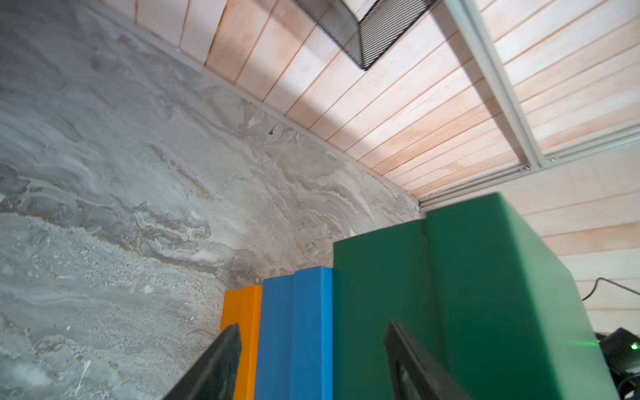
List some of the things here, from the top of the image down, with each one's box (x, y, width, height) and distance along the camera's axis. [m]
1. green box: [334, 194, 283, 206]; 0.115 m
2. orange box: [221, 286, 42, 114]; 0.288 m

